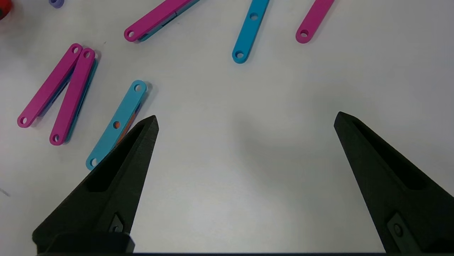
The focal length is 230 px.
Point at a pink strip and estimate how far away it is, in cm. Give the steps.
Location: (48, 90)
Endpoints: (21, 127), (80, 45)
Span in the image = √((80 - 21)² + (127 - 45)²) = 101 px
True span ≈ 12.9 cm
Depth = focal length · true span / span in the image = 230 · 12.9 / 101 = 29.4 cm
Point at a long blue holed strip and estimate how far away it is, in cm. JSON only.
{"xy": [254, 17], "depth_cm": 27.5}
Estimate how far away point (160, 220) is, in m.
0.252
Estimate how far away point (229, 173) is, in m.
0.249
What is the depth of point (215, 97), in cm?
26.7
